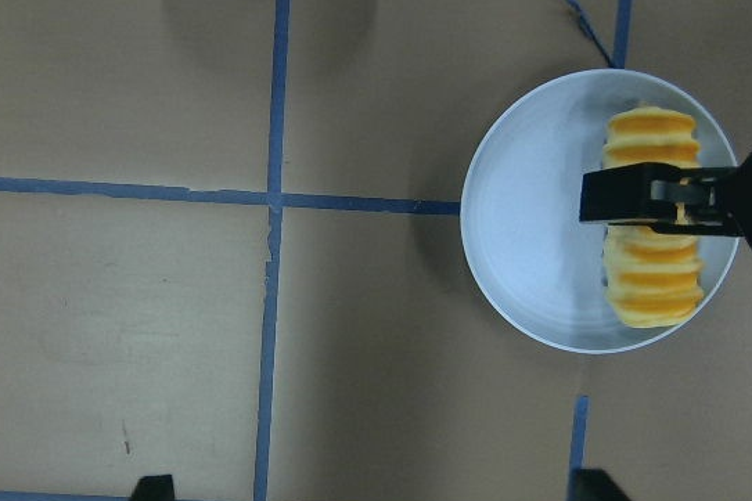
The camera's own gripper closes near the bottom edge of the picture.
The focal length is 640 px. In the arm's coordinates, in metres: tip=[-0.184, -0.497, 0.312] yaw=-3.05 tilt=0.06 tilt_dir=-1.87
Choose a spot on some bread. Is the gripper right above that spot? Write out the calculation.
Bread: at (654, 267)
Spot straight below the gripper: (328, 308)
Offset right in the image: about 0.222 m
Offset up in the image: about 0.028 m
Image right, in the arm's axes = (cos(yaw), sin(yaw)) = (cos(-3.05), sin(-3.05)) = (-0.996, -0.091)
Image up, in the arm's axes = (-sin(yaw), cos(yaw)) = (0.091, -0.996)
Move = offset right * image right + offset up * image up = 0.222 * (-0.996, -0.091) + 0.028 * (0.091, -0.996) = (-0.219, -0.048) m
Target = tip + move = (-0.184, -0.497) + (-0.219, -0.048) = (-0.403, -0.545) m
Length of the move = sqrt((-0.219)^2 + (-0.048)^2) = 0.224 m
Lined up (within 0.02 m)? 0.224 >= 0.02, so no
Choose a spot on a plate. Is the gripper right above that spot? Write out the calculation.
Plate: at (531, 253)
Spot straight below the gripper: (328, 308)
Offset right in the image: about 0.152 m
Offset up in the image: about 0.037 m
Image right, in the arm's axes = (cos(yaw), sin(yaw)) = (cos(-3.05), sin(-3.05)) = (-0.996, -0.091)
Image up, in the arm's axes = (-sin(yaw), cos(yaw)) = (0.091, -0.996)
Move = offset right * image right + offset up * image up = 0.152 * (-0.996, -0.091) + 0.037 * (0.091, -0.996) = (-0.148, -0.051) m
Target = tip + move = (-0.184, -0.497) + (-0.148, -0.051) = (-0.332, -0.548) m
Length of the move = sqrt((-0.148)^2 + (-0.051)^2) = 0.157 m
Lined up (within 0.02 m)? 0.157 >= 0.02, so no
